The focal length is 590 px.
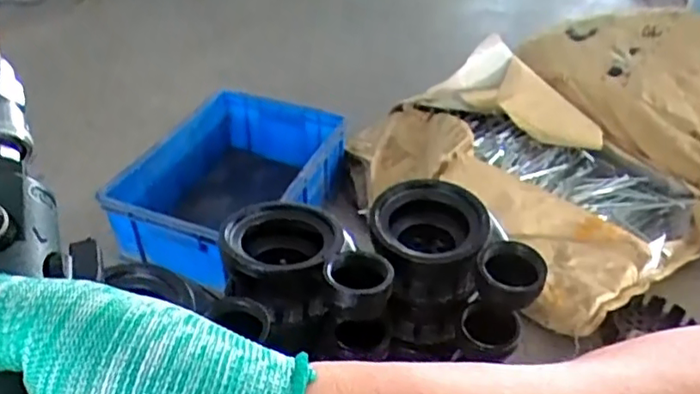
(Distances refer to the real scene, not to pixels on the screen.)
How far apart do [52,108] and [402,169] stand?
849 mm

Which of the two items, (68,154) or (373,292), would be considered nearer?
(373,292)

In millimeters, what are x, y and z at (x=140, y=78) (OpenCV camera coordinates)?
(-522, -295, 1466)

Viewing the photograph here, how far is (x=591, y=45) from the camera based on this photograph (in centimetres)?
140.5

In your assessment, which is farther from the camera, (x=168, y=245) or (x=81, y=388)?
(x=168, y=245)

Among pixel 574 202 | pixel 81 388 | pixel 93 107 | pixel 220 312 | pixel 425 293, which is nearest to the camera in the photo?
pixel 81 388

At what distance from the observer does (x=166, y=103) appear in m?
1.481

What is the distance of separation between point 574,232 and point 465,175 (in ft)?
0.679

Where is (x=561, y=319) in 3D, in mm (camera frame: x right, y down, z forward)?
(318, 185, 886)

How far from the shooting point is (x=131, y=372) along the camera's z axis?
151 mm

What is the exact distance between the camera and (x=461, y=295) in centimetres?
72.4

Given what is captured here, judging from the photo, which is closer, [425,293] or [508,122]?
[425,293]

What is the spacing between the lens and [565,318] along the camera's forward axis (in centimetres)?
88.3

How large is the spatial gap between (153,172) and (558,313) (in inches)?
27.50

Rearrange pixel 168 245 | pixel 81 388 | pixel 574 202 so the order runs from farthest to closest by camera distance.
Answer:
pixel 574 202 → pixel 168 245 → pixel 81 388

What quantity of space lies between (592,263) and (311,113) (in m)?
0.569

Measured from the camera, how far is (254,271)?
2.111 ft

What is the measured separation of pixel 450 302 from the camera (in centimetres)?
73.2

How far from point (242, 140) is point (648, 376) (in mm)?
1043

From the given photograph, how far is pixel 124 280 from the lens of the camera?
62.4 centimetres

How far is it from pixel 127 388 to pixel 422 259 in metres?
0.543

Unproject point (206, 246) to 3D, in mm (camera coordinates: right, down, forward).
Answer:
(-215, 74, 882)

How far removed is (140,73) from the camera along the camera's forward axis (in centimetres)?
146.0
